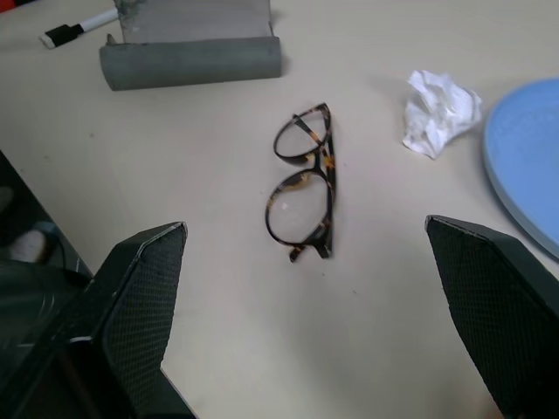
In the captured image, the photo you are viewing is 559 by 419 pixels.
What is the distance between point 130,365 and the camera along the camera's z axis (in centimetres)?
6.2

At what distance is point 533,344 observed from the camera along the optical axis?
0.197ft

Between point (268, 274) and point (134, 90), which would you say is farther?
point (134, 90)

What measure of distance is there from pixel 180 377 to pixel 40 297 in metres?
0.355

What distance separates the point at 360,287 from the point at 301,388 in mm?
65

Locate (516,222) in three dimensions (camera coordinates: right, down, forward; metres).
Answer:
(0.161, 0.009, 0.229)

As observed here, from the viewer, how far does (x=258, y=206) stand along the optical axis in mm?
237

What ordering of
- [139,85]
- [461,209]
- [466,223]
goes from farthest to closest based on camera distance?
1. [139,85]
2. [461,209]
3. [466,223]

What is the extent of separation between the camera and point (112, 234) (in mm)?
225

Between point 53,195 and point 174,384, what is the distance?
0.161 metres

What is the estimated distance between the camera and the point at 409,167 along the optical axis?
257 mm

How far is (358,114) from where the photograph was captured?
28.9 centimetres

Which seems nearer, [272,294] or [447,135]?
[272,294]

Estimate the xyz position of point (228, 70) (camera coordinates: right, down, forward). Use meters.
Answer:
(-0.042, -0.123, 0.307)

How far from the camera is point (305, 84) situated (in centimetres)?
31.3

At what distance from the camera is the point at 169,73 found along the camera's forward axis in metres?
0.300

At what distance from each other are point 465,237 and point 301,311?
0.429ft

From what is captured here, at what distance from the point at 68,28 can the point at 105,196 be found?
0.744ft

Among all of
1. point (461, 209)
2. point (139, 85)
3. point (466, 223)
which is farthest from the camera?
point (139, 85)

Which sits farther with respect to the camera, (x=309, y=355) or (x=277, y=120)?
(x=277, y=120)

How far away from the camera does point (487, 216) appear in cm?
23.0

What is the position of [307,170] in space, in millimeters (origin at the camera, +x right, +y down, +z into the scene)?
(23, -28, 252)

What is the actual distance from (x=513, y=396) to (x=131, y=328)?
0.073m
